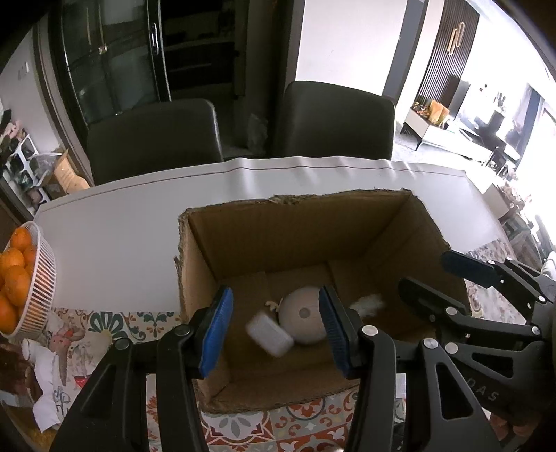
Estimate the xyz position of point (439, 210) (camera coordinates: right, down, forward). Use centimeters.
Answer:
(39.8, -6.3, 40.6)

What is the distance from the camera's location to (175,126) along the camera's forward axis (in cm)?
38.6

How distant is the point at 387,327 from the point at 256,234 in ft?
0.73

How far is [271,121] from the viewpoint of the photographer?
54.22 inches

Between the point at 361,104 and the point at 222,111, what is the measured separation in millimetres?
1851

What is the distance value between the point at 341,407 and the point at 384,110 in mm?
757

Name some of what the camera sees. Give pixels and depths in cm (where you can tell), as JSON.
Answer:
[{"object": "open cardboard box", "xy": [295, 200], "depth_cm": 17.4}, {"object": "white rounded block", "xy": [269, 334]}, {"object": "printed rag", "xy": [59, 351]}, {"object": "white figurine", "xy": [368, 303], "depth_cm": 27.2}, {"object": "beige ball", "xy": [304, 320], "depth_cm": 22.7}]

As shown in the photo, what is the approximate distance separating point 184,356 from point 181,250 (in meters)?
0.09

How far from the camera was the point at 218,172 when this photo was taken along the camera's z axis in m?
0.41

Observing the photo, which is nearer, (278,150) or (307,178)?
(307,178)

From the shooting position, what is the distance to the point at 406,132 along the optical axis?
2092 mm

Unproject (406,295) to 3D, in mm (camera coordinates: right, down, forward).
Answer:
(87, 39, 119)

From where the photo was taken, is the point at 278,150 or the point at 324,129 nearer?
the point at 324,129

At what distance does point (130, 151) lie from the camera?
0.39 meters

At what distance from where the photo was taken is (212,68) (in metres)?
2.06

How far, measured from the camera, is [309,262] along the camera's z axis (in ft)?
0.95

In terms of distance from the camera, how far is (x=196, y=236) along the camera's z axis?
0.18 metres

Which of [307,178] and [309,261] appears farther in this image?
[307,178]
